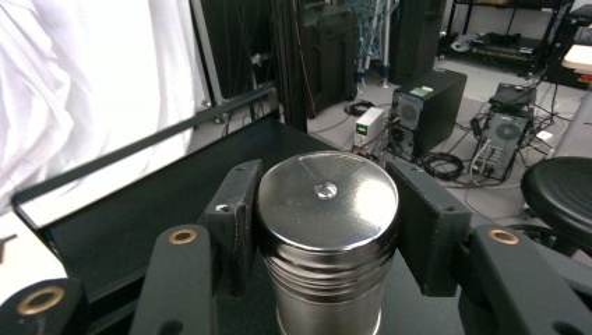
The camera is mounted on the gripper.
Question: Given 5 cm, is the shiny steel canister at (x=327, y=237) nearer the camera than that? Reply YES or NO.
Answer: NO

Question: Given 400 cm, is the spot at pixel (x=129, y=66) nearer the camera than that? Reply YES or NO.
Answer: YES

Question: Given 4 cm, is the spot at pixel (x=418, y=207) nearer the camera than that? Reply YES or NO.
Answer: NO

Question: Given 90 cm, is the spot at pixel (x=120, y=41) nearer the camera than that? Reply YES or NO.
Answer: NO

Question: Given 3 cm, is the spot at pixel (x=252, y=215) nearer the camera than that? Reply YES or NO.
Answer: NO

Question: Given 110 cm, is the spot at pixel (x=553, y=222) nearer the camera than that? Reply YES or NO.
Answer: YES

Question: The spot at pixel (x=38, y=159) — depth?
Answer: Looks like 134.3 cm.

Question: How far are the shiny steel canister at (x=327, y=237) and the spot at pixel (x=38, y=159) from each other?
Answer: It's about 172.2 cm.

